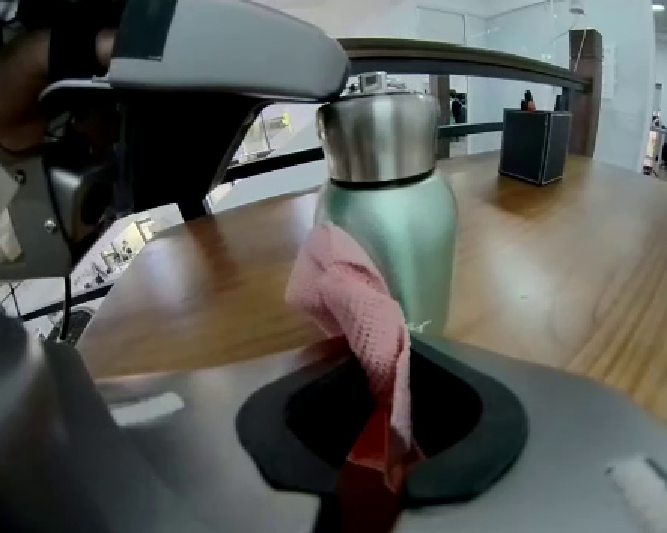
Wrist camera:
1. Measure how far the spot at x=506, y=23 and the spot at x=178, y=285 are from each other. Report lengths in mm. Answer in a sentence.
In the real scene, the spot at x=506, y=23 and the spot at x=178, y=285 are separated by 4512 mm, point to point.
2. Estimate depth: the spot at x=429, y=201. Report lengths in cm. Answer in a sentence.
The camera sees the spot at x=429, y=201 at a depth of 8.4 cm.
